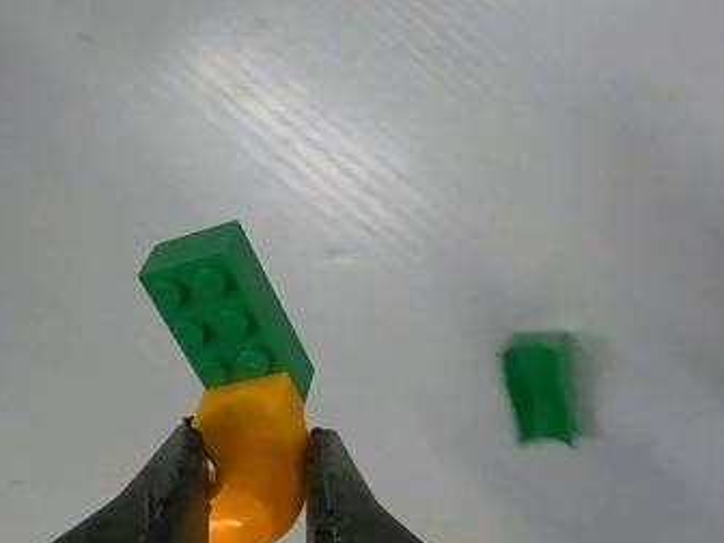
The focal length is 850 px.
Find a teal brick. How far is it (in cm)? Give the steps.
Pixel: (207, 283)
Edges: (181, 346), (275, 298)
Size in the image = sqrt((275 - 181)^2 + (346 - 298)^2) = 106 px
Physical size: about 1.7 cm
Depth = focal length * physical size / size in the image = 850 * 1.7 / 106 = 13.6 cm
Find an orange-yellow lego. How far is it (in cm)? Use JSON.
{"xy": [251, 419], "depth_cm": 13.2}
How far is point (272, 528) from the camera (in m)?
0.10
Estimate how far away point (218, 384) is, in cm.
13.9
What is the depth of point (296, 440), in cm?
13.3
